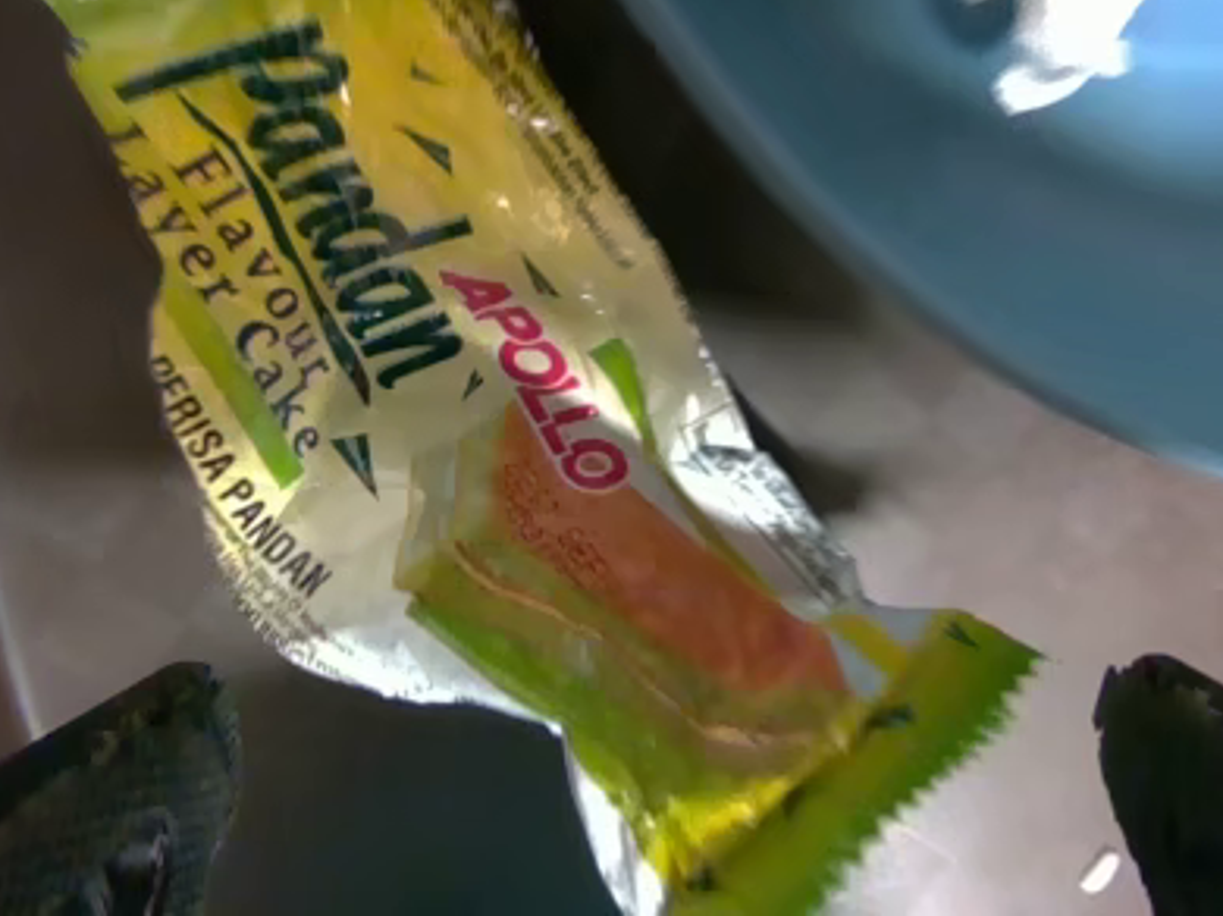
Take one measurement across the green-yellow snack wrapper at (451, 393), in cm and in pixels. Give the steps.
True size ≈ 5.4 cm
Opposite edges: (221, 560), (654, 248)
Size in the image = √((654 − 221)² + (560 − 248)²) = 534 px
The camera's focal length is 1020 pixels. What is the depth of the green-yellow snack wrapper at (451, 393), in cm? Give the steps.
Distance from the camera = focal length × true size ÷ size in the image = 1020 × 5.4 ÷ 534 = 10.3 cm
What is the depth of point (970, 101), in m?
0.12
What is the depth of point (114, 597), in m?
0.12
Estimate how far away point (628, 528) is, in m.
0.12
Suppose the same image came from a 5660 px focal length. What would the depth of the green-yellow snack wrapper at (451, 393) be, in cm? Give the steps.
Distance from the camera = focal length × true size ÷ size in the image = 5660 × 5.4 ÷ 534 = 57.2 cm
